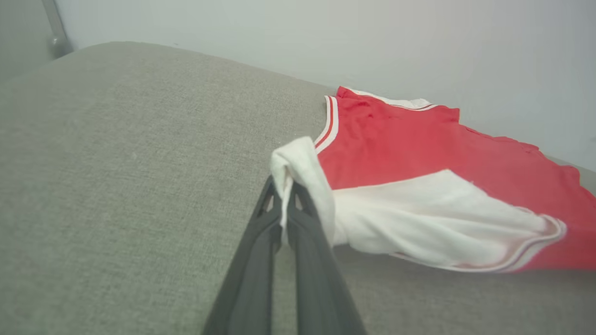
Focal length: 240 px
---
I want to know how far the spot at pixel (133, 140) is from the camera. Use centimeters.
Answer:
20 cm
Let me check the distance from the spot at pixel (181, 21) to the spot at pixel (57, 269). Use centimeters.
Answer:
55 cm
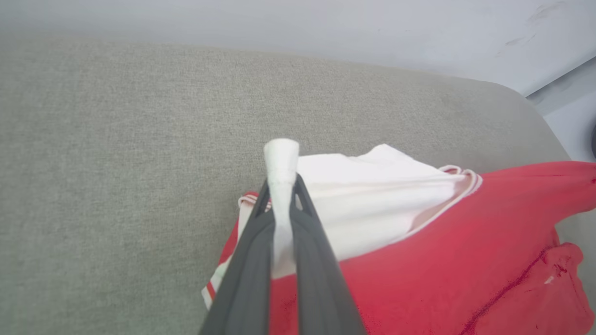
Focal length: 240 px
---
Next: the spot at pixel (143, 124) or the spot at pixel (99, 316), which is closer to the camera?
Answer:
the spot at pixel (99, 316)
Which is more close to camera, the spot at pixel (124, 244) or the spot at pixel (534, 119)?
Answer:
the spot at pixel (124, 244)
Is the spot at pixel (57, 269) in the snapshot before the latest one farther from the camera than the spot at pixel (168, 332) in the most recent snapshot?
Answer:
nope
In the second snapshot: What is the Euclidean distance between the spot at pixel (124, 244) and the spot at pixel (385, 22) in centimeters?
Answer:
55 cm
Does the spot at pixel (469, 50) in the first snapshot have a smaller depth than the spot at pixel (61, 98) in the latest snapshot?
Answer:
nope
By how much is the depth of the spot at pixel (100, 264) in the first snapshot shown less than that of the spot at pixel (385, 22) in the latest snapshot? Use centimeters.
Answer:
34 cm
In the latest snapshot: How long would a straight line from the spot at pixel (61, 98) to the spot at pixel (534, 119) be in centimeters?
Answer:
74 cm
